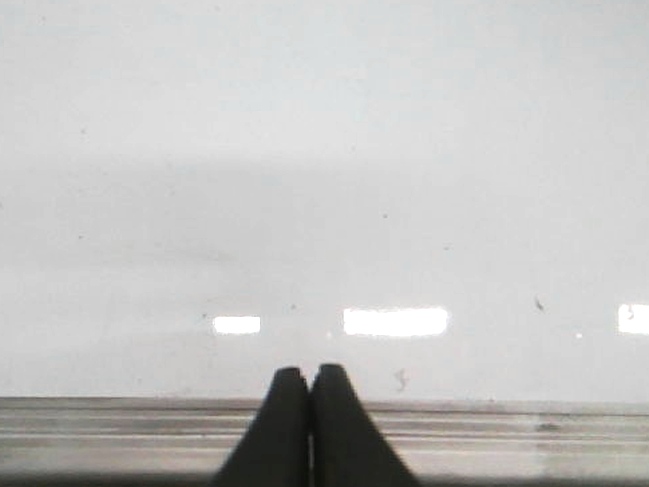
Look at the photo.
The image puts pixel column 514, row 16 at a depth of 0.18m.
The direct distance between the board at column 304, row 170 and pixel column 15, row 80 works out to 0.08m.
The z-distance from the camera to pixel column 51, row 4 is 0.17m.
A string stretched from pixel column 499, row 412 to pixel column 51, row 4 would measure 0.16m.
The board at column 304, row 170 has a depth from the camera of 0.17m.
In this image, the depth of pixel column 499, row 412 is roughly 0.17m.
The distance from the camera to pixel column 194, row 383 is 0.17m.
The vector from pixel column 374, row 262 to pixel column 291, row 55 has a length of 0.06m.
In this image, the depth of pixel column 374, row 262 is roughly 0.17m.
